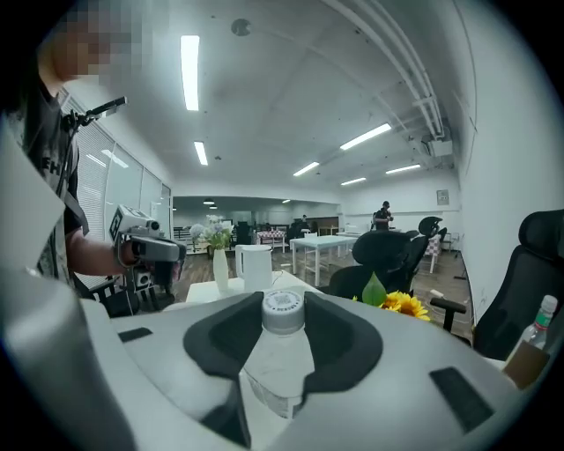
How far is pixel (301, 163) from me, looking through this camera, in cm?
I'd say 525.9 cm.
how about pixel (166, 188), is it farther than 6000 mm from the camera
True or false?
false
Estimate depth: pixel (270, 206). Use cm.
Pixel (270, 206) sits about 594.8 cm away.
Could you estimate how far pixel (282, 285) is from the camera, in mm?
It's 684 mm away.
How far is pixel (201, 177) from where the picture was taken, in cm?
443.7 cm or so.
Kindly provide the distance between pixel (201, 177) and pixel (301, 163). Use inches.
Around 159.3 in, point to point.
